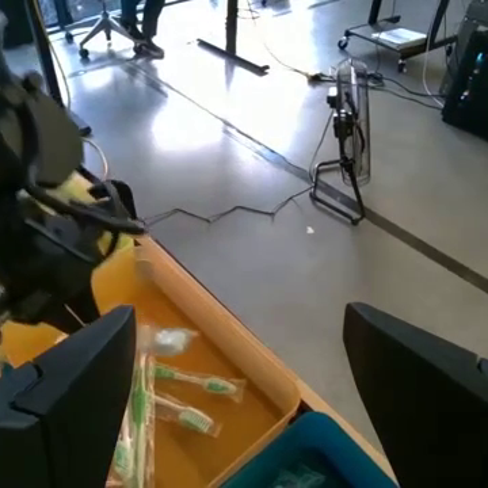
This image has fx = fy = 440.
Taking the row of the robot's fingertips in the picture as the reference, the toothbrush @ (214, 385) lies below it.
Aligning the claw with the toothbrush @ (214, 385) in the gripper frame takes 0.3 cm left and 22.9 cm down.
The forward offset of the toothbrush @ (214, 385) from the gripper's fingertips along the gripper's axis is 26.2 cm.
